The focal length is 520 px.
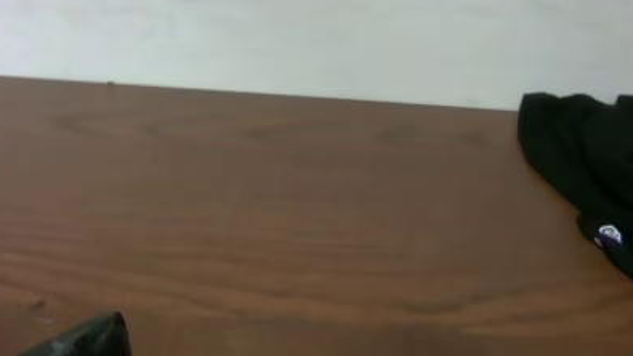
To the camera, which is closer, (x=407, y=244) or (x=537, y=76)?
(x=407, y=244)

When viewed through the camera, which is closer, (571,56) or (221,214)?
(221,214)

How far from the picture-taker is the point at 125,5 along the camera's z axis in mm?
602

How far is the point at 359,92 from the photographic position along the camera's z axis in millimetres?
609

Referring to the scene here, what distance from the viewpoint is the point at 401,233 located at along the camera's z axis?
40.0cm

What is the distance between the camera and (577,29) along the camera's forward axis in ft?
1.74

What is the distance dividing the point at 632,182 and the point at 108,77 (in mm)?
580

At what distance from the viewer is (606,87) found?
55.6cm

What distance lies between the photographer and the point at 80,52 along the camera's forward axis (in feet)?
2.10

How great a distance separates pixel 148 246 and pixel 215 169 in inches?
4.44

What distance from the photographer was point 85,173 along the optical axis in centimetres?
47.6

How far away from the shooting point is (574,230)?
0.40 m

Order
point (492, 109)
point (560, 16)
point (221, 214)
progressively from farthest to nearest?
point (492, 109) → point (560, 16) → point (221, 214)

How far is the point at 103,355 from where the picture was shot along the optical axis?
3.68 inches

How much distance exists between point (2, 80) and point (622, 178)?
67.9 centimetres

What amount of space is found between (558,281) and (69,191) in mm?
390

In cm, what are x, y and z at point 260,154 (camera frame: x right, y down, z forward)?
(-5.1, -2.2, 50.4)

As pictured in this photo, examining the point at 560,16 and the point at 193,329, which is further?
the point at 560,16

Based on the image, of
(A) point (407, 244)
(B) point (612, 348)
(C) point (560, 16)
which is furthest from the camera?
(C) point (560, 16)

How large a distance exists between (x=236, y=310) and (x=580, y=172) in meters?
0.33

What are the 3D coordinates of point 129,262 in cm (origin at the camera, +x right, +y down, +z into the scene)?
(-12.6, 5.7, 37.5)

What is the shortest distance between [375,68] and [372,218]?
0.24 metres

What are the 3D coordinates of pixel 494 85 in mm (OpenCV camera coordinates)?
(206, -107, 579)
